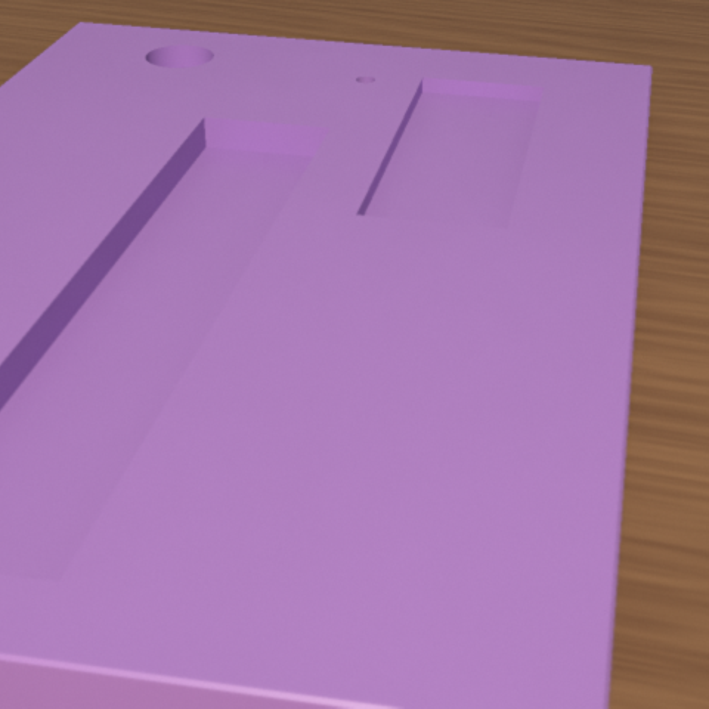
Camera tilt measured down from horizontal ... 31 deg
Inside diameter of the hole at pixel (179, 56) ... 0.016 m
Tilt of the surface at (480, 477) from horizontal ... 0 deg
